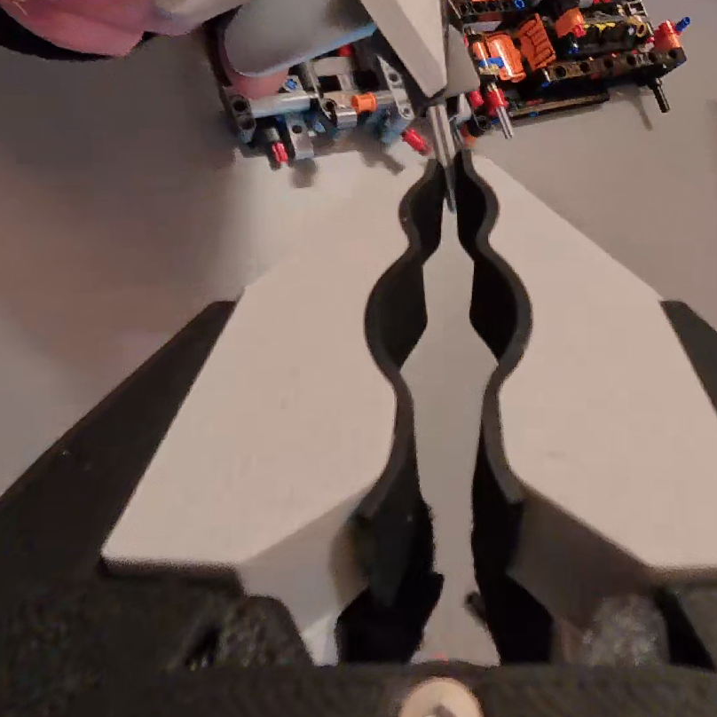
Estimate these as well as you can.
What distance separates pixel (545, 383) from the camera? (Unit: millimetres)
81 millimetres.
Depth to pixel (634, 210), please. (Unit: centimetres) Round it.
34 centimetres.
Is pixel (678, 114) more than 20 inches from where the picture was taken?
No.
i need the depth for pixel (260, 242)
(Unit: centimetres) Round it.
28 centimetres.
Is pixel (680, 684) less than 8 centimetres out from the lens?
Yes.
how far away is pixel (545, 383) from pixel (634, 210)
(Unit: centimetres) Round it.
30 centimetres.
